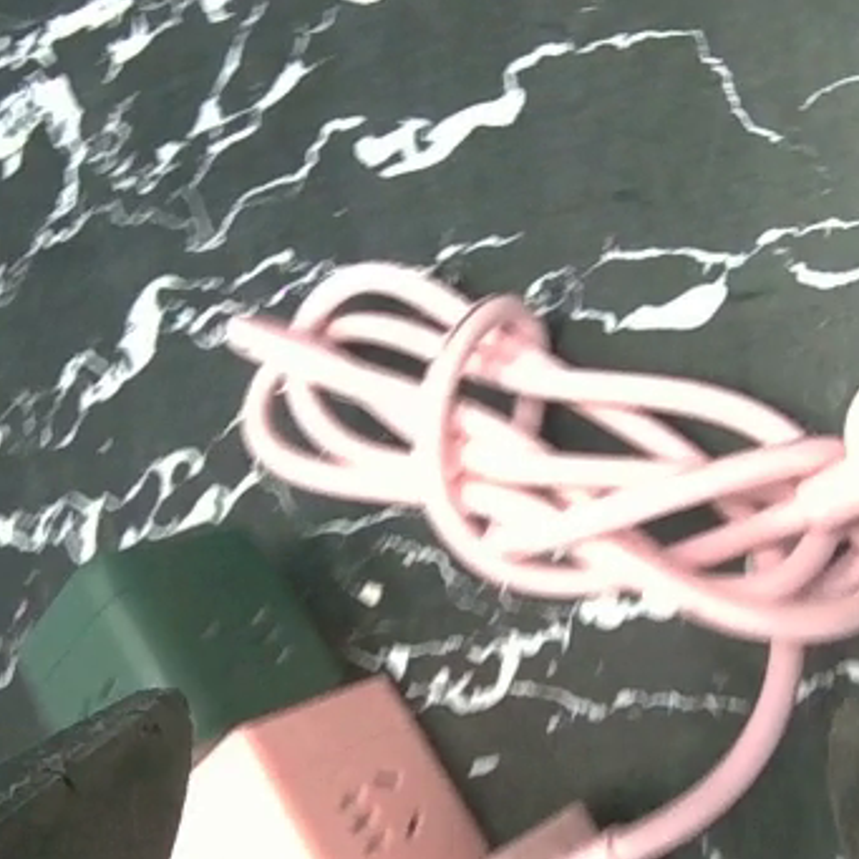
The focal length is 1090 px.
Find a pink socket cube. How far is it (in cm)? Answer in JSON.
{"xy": [293, 832], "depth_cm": 26.5}
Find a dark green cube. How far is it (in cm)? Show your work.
Position in the image: (167, 636)
Edge pixels: (34, 701), (290, 588)
Span in the image = sqrt((290 - 34)^2 + (701 - 588)^2) = 280 px
Real span ≈ 7.4 cm
Depth = focal length * real span / span in the image = 1090 * 7.4 / 280 = 28.8 cm
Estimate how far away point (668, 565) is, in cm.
21.9
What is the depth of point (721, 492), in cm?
23.1
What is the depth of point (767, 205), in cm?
23.8
